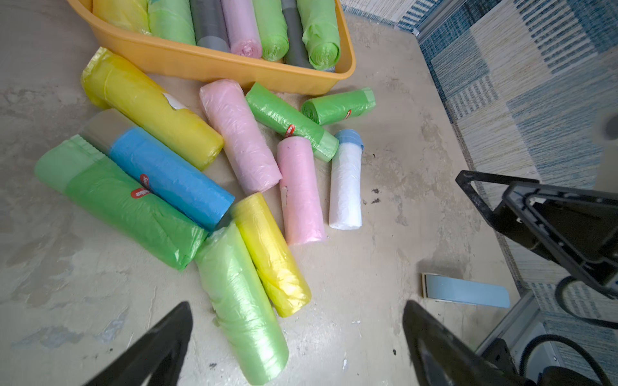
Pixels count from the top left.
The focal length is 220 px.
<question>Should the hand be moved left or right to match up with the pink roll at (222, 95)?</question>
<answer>Left for the pink roll at (222, 95).</answer>
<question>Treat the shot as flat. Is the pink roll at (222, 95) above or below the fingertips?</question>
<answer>The pink roll at (222, 95) appears above the fingertips in the shot.</answer>
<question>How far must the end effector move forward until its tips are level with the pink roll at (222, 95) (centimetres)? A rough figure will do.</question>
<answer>About 21 cm.</answer>
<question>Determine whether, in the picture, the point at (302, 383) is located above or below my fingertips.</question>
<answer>In the picture, the point at (302, 383) is below the fingertips.</answer>
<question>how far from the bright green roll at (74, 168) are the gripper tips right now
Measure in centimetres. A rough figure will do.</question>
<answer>That's about 22 cm.</answer>
